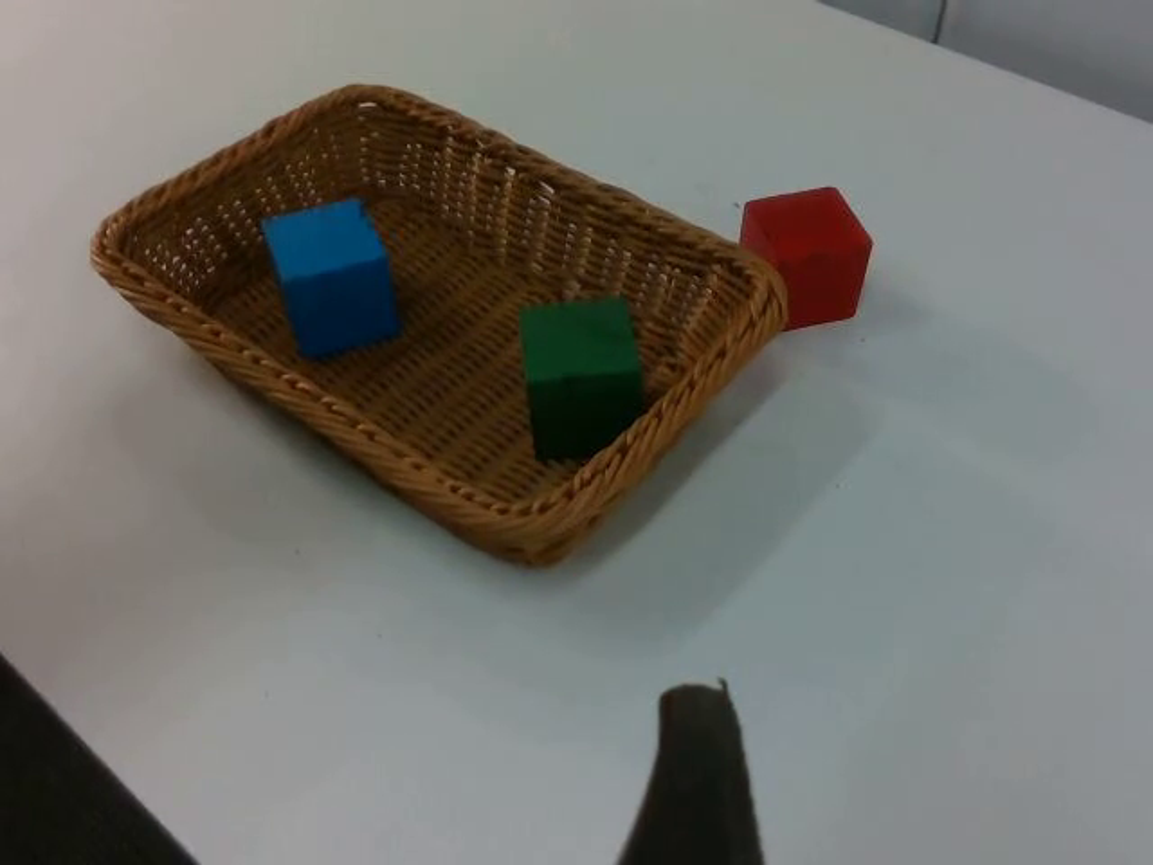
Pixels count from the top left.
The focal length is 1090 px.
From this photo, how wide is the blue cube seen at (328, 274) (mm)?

50

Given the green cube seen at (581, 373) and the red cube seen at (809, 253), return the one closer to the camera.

green cube

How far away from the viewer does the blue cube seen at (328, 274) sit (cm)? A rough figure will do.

51

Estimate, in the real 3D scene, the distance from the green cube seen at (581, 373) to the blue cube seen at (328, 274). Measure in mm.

136

